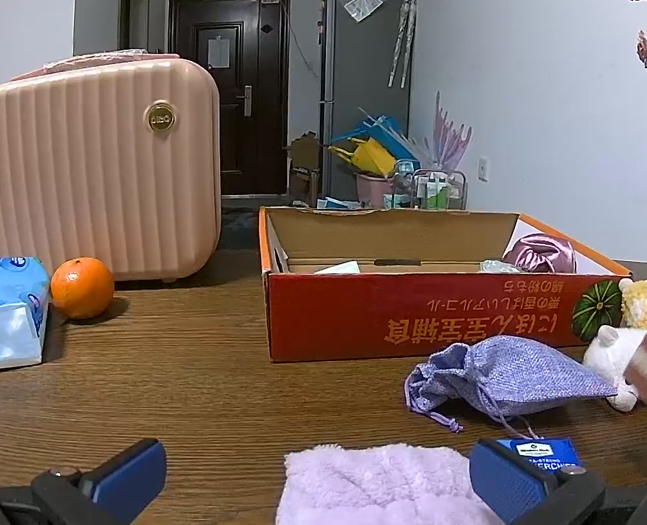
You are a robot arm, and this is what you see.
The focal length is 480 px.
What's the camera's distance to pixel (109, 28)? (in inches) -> 108.2 in
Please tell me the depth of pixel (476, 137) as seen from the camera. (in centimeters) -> 196.1 cm
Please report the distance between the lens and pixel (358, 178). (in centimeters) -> 285.8 cm
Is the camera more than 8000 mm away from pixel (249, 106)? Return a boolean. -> False
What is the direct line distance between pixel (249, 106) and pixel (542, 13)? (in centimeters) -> 363.1 cm
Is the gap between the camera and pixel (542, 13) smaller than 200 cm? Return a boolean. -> True
